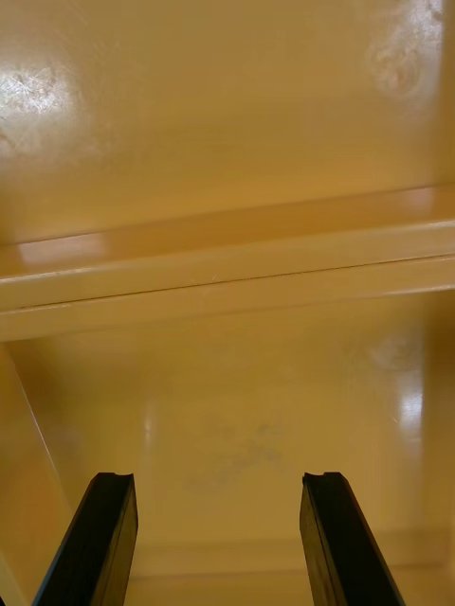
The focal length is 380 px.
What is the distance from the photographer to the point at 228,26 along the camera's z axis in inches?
7.03

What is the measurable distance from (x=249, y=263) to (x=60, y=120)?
133 millimetres

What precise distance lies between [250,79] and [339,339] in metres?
0.158

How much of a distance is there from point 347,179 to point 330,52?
61 millimetres

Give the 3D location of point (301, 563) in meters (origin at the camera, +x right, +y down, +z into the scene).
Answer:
(0.070, 0.222, 0.313)

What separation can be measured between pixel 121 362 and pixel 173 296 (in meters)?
0.108

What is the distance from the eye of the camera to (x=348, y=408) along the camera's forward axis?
0.256 metres

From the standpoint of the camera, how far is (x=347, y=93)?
0.187m

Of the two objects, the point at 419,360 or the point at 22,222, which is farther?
the point at 419,360

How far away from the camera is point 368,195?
0.204 meters

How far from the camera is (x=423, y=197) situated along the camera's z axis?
7.36 inches

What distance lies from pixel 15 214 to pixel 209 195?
0.373ft

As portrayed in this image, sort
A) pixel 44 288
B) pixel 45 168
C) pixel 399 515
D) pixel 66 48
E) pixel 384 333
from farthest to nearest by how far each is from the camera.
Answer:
pixel 399 515 → pixel 384 333 → pixel 45 168 → pixel 66 48 → pixel 44 288

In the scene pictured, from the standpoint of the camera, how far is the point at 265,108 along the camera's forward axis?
0.191m

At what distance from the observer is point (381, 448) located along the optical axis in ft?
0.876

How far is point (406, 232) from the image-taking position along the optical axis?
0.148m

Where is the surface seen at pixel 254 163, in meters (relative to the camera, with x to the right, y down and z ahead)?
(0.019, -0.075, 0.201)

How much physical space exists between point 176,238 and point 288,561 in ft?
0.968

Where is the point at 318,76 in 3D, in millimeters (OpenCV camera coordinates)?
(49, -113, 185)

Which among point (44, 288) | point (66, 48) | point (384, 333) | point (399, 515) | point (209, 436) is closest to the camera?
point (44, 288)

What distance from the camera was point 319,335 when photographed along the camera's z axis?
238 mm

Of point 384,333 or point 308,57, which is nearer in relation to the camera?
point 308,57
